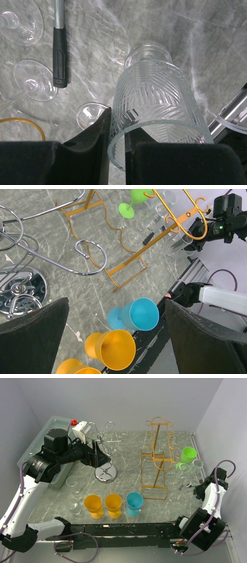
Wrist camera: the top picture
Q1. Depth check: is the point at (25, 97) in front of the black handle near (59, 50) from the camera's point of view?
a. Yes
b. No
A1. b

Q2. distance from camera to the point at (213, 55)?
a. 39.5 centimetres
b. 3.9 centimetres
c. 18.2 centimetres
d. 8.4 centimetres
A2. c

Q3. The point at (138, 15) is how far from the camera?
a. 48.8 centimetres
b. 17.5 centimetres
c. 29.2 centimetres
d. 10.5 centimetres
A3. b

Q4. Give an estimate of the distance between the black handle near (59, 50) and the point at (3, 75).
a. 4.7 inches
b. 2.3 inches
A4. a

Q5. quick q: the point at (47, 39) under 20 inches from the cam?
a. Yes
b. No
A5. a

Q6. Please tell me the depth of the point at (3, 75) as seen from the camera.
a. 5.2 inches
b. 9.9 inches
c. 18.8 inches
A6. b

